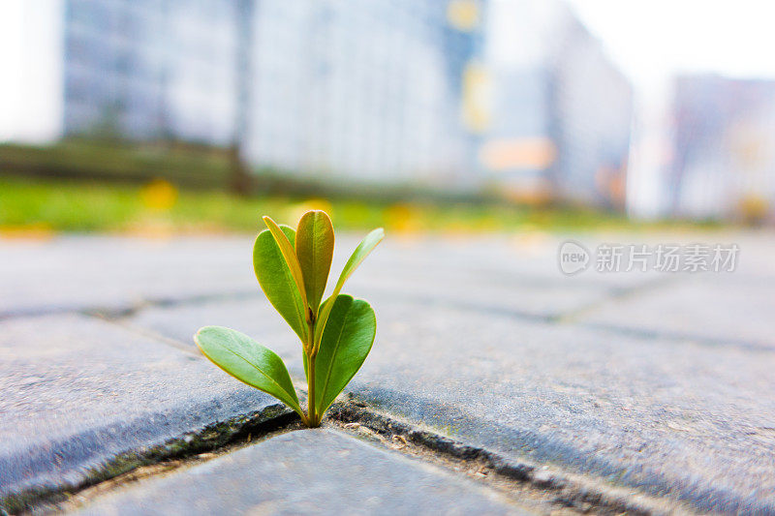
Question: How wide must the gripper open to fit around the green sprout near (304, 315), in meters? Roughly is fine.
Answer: roughly 0.03 meters

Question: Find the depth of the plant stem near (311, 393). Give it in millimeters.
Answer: roughly 121 millimeters

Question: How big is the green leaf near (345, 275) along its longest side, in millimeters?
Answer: roughly 23 millimeters

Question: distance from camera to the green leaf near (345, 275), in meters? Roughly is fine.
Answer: roughly 0.11 meters

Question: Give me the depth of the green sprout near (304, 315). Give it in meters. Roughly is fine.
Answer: roughly 0.12 meters

